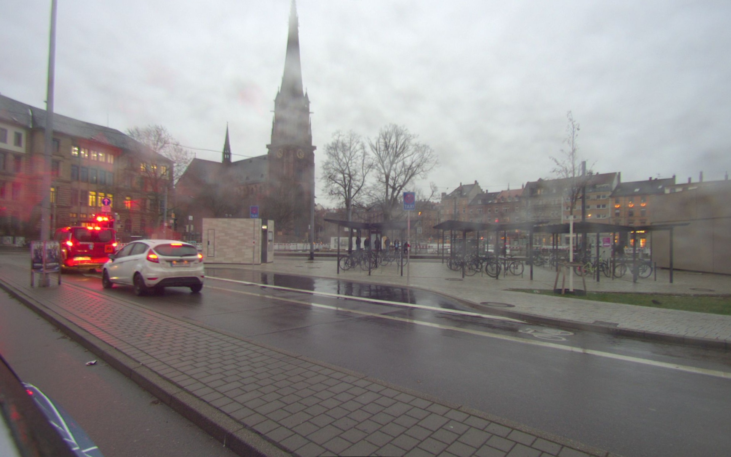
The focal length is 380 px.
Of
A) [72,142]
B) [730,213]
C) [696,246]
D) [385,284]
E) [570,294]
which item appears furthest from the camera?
[72,142]

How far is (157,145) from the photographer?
63.8 metres

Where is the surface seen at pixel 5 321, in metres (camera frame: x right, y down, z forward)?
(-6.42, 1.65, 6.87)

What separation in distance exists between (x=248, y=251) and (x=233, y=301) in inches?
119

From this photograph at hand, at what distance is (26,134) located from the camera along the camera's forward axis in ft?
209

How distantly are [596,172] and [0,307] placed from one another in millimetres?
15880

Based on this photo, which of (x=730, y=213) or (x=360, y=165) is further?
(x=360, y=165)

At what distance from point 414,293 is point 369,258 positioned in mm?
9815

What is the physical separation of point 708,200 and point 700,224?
1.41 meters

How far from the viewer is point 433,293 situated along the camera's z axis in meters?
11.3

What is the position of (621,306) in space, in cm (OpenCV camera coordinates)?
(656, 193, 955)

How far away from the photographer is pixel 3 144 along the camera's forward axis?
60198mm

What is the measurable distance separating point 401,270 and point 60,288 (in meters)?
14.6

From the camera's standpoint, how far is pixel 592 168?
470 inches

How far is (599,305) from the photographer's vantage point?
9.51 metres

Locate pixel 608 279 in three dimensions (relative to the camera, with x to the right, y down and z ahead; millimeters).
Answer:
(11351, 2321, 17335)

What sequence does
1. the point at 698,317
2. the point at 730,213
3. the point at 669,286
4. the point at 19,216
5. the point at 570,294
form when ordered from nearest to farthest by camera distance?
1. the point at 698,317
2. the point at 570,294
3. the point at 669,286
4. the point at 730,213
5. the point at 19,216

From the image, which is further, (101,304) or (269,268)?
(269,268)

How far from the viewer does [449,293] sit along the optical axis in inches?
430

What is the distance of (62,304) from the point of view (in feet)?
25.5

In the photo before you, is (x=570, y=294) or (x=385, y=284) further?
(x=385, y=284)

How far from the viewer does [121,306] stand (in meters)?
7.65

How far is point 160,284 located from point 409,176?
55.8 m
